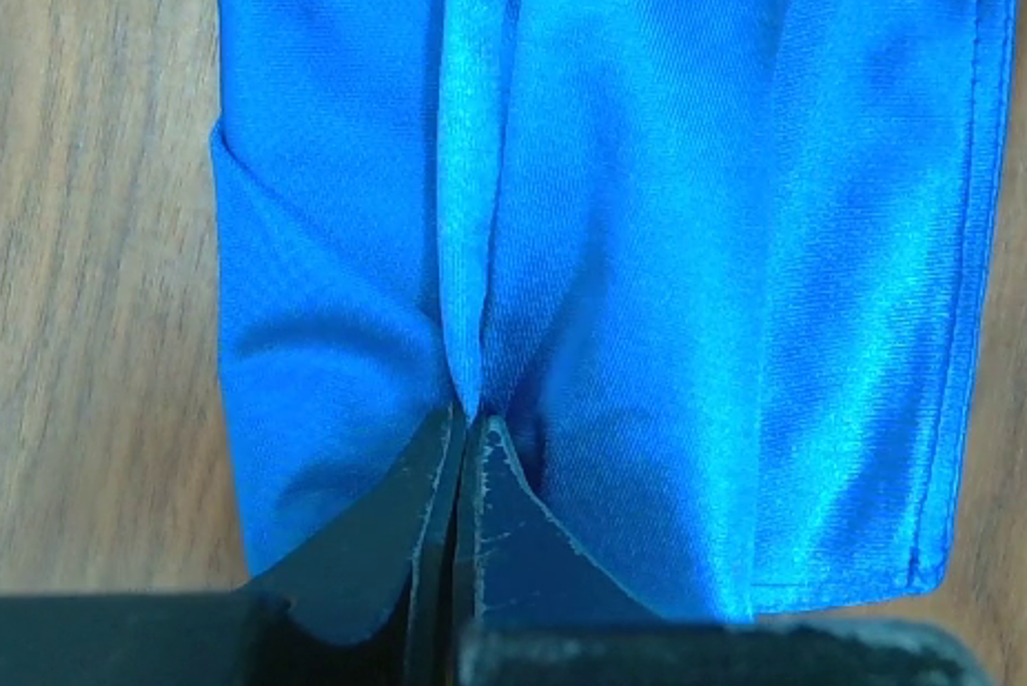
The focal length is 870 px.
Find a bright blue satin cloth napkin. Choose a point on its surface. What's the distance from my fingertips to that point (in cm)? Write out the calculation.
Where the fingertips would meet: pixel (467, 436), depth ≈ 14.8 cm
Bright blue satin cloth napkin: pixel (617, 52), depth ≈ 14.2 cm
Ahead = object depth − fingertip depth = 14.2 − 14.8 = -0.6 cm
Right of the fingertips ≈ 2.5 cm
Down from the fingertips ≈ -6.4 cm
Straight-line distance = √(ahead² + right² + down²) = √((-0.6)² + 2.5² + (-6.4)²) = 6.9 cm
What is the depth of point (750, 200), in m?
0.15
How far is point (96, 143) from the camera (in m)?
0.15
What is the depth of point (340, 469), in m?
0.14
